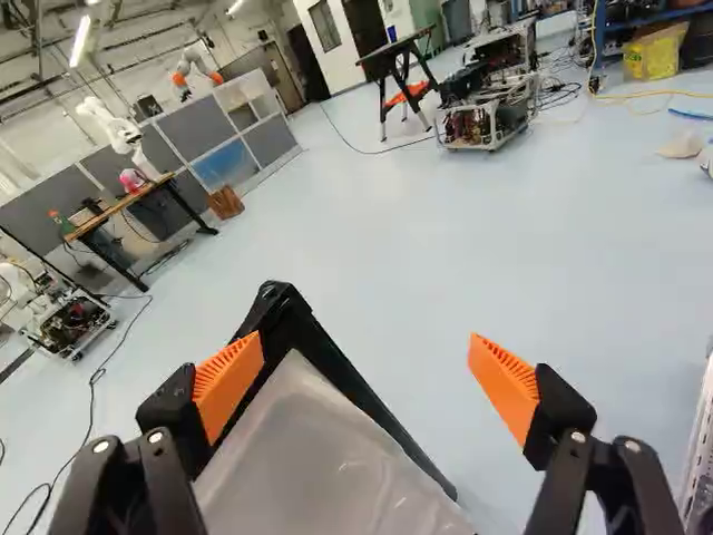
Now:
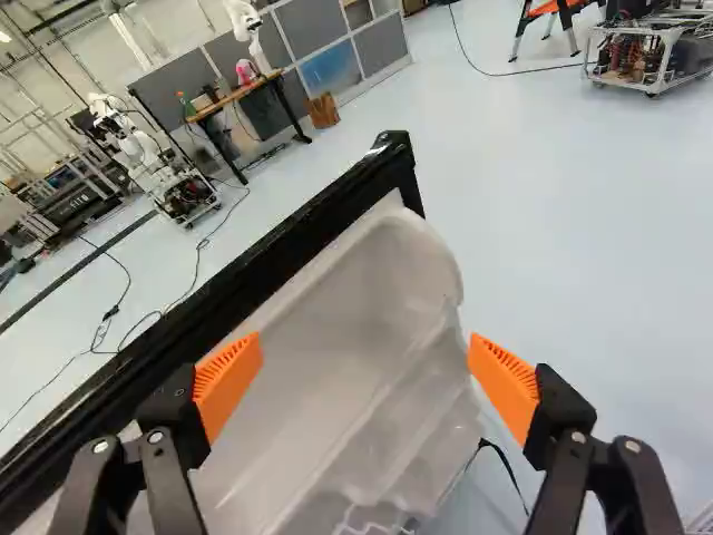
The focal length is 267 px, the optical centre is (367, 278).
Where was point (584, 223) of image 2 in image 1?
[478, 261]
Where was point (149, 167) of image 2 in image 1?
[18, 301]
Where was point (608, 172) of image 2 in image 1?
[481, 215]
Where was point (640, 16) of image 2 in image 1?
[465, 96]
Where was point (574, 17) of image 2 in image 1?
[420, 102]
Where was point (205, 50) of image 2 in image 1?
[82, 166]
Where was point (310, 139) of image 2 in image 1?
[216, 230]
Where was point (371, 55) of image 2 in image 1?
[262, 149]
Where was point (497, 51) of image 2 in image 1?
[369, 135]
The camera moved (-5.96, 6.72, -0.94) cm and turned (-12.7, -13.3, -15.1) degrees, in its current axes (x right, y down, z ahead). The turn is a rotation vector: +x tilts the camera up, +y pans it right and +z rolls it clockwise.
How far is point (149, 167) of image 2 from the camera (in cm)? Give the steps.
Match in image 1: (18, 301)
Lens distortion: too large to triangulate
Estimated depth ≈ 231.5 cm
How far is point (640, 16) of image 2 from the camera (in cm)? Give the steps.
Match in image 1: (465, 96)
Lens distortion: too large to triangulate
Estimated depth ≈ 136.7 cm
